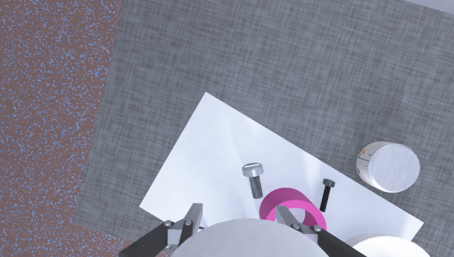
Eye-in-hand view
Do we move right or left to line up with the can? -> Right.
Do we move right or left to line up with the bolt at pixel (x=254, y=180)? -> Right.
Do we move right or left to line up with the bolt at pixel (x=326, y=193)? -> Right.
Do we move right or left to line up with the point at (x=332, y=81)? -> Right.
